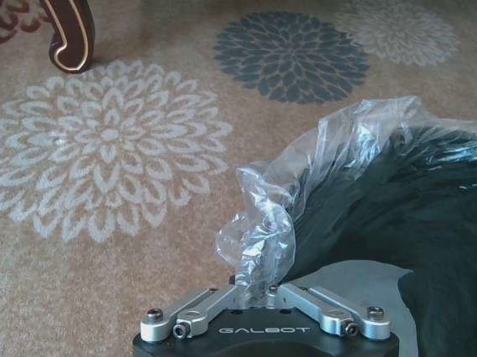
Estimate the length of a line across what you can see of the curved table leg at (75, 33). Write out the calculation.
Real size ~ 8.4 cm
Endpoints: (53, 37), (93, 30)
Size in pixels = sqrt((93 - 53)**2 + (37 - 30)**2) = 41 px
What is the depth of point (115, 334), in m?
0.430
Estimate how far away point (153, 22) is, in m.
0.822
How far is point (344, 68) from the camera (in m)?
0.780
